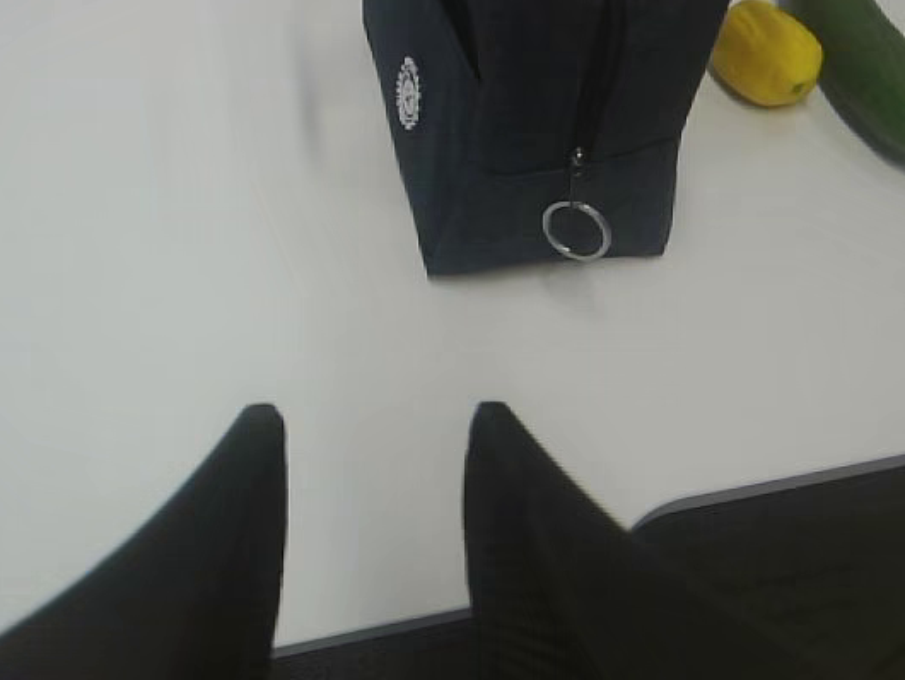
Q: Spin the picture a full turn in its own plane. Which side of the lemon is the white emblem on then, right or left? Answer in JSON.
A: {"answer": "left"}
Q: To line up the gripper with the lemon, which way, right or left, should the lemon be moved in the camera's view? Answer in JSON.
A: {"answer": "left"}
